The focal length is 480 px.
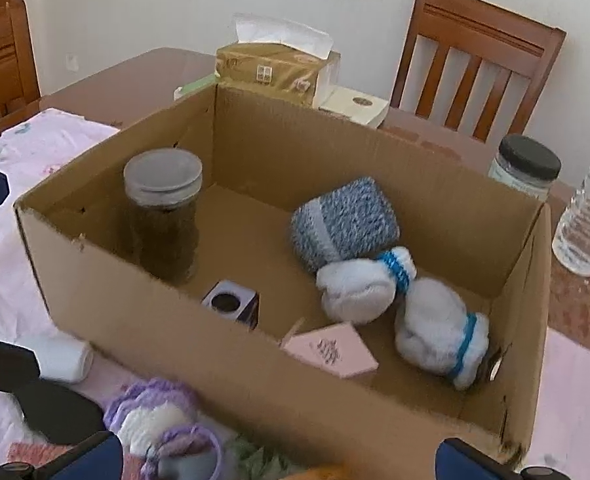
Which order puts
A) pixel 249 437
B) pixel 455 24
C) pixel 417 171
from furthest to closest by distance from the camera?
pixel 455 24, pixel 417 171, pixel 249 437

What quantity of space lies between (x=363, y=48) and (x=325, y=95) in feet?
2.709

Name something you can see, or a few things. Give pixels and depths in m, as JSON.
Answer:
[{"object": "white bottle", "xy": [62, 358], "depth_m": 0.279}, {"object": "open cardboard box", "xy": [364, 402], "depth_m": 0.190}]

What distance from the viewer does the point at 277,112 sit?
39.3 centimetres

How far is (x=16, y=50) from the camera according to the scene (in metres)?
0.619

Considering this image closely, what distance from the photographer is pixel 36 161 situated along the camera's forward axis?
0.466m

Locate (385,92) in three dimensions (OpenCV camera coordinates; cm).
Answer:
(25.8, -43.2, 135.6)

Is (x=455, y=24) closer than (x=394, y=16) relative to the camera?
Yes

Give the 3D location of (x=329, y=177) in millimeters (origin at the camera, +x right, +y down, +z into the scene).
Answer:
(28, -52, 404)

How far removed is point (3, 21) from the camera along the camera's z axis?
587mm

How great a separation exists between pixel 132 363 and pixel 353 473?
14.8cm

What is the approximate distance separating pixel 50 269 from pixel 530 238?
33.2cm

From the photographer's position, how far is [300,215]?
37.8 centimetres

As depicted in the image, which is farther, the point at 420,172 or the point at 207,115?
the point at 207,115

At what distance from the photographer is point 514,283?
33.9 centimetres

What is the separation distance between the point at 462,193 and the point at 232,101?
0.664ft

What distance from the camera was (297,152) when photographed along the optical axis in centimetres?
40.4

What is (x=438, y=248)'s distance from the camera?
0.389m
